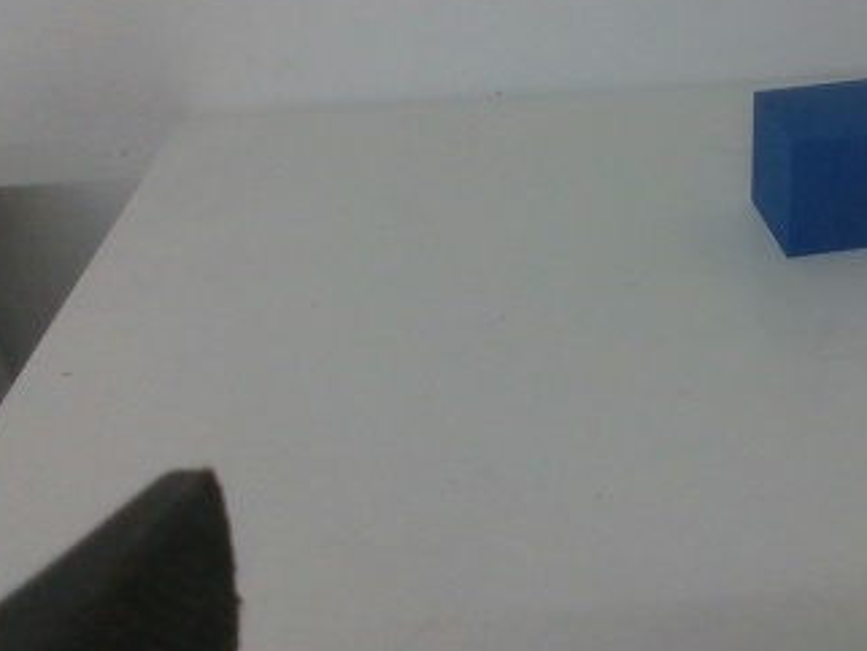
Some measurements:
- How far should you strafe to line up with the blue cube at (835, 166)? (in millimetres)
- The left/right displacement of the blue cube at (835, 166) relative to the tool tip is 98 millimetres right.
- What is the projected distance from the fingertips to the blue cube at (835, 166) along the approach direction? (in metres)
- The along-axis distance from the fingertips to the blue cube at (835, 166) works out to 0.343 metres.
